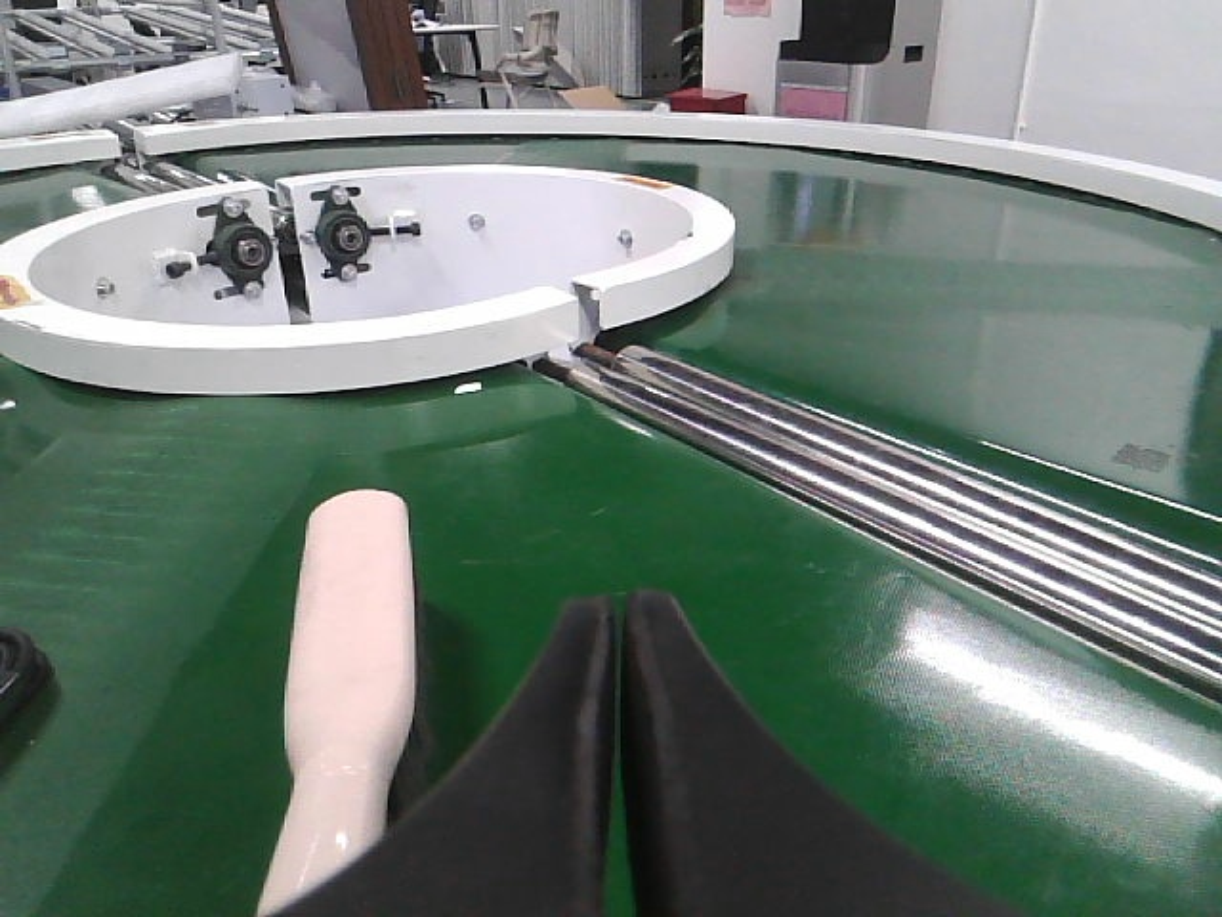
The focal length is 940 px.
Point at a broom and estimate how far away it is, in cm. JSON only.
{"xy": [354, 652], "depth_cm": 28.5}
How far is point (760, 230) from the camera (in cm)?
100.7
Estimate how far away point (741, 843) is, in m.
0.07
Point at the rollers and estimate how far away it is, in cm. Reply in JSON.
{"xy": [860, 480], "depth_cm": 49.5}
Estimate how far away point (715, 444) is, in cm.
53.4
